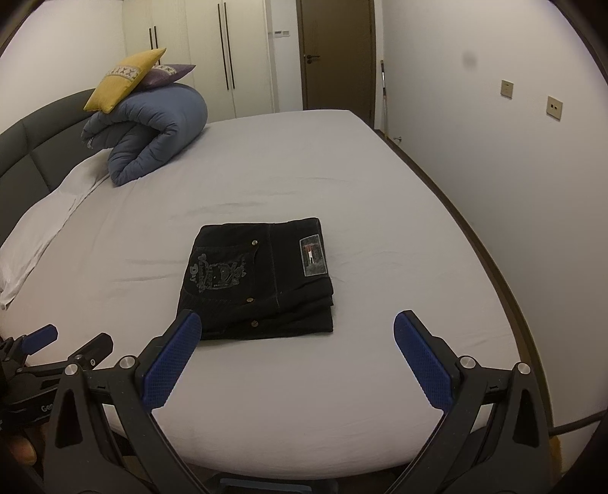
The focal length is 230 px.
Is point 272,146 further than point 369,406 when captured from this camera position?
Yes

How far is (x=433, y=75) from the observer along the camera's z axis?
50.88 inches

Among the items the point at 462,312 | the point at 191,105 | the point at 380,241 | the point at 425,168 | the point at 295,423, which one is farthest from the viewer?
the point at 425,168

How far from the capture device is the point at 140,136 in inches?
30.39

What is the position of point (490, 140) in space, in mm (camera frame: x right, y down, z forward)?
(1106, -643, 971)

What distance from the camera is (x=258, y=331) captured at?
0.317m

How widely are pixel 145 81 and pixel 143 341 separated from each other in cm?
112.3

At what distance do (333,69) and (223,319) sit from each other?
8.983 ft

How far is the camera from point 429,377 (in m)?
0.077

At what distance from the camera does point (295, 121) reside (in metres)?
1.174

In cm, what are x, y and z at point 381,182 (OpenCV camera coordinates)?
(21.4, -18.5, 62.3)

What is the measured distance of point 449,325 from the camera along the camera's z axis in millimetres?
311

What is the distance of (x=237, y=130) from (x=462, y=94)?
1484 mm

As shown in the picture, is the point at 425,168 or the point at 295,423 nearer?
the point at 295,423

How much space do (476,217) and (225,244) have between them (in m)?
1.518

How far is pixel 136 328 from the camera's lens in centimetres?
32.5

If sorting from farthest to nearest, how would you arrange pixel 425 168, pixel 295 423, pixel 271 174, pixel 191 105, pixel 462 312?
pixel 425 168, pixel 191 105, pixel 271 174, pixel 462 312, pixel 295 423

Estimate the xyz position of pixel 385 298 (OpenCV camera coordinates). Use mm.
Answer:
(130, 80, 361)

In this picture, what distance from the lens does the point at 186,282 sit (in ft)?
1.170

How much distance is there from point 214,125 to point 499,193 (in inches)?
71.39

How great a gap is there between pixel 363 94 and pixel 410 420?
2903 millimetres

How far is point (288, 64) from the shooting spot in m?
1.976

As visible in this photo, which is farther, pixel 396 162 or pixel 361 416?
pixel 396 162
